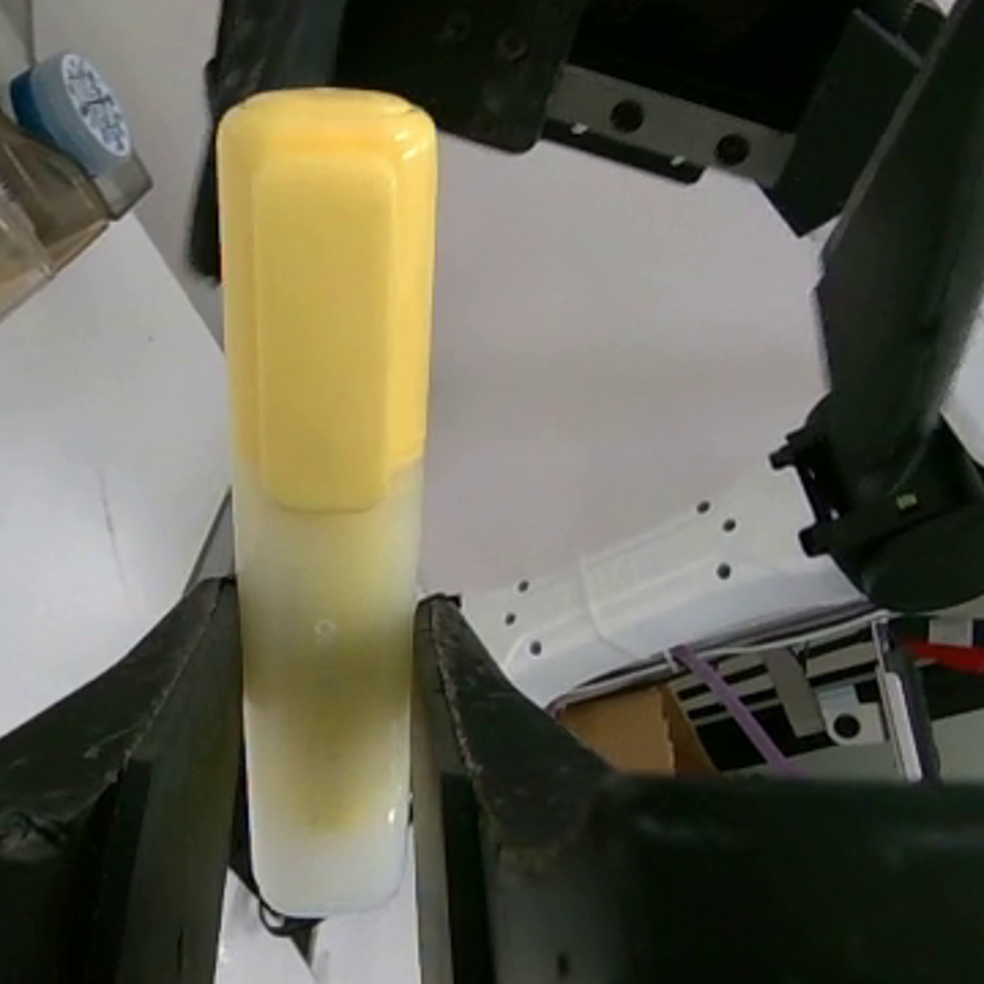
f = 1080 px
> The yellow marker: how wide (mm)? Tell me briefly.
The yellow marker has a width of 22 mm.
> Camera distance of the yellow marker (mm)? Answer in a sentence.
The camera's distance to the yellow marker comes out to 109 mm.
